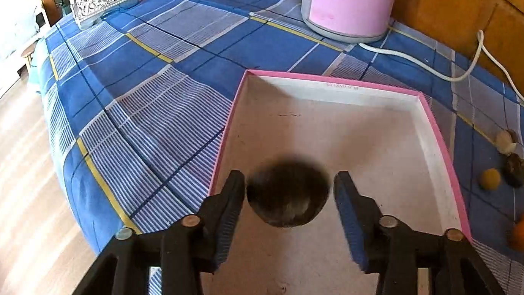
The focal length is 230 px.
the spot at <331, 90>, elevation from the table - 1.6 centimeters.
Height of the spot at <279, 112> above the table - 0.0 centimeters.
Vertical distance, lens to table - 16.6 centimeters.
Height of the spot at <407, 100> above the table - 1.9 centimeters.
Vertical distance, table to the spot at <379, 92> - 2.1 centimeters.
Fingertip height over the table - 4.6 centimeters.
